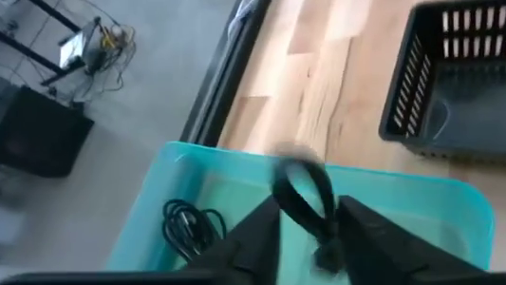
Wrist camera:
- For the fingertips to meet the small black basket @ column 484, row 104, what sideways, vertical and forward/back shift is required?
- 0.135 m to the right; 0.015 m up; 0.122 m forward
